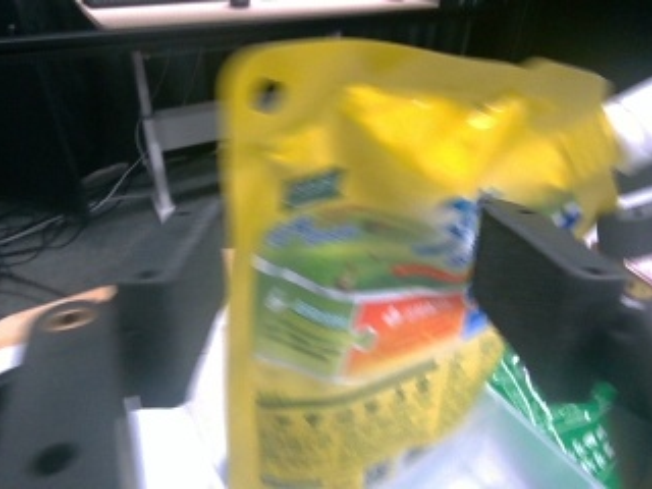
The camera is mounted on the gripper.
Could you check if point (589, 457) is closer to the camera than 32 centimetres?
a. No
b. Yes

b. Yes

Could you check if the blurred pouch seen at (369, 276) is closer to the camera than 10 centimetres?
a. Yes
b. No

b. No

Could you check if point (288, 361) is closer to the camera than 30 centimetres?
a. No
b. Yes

b. Yes

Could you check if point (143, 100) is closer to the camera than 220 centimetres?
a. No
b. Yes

b. Yes

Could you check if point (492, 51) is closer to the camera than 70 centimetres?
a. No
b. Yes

a. No

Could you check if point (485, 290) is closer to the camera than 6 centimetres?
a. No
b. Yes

a. No

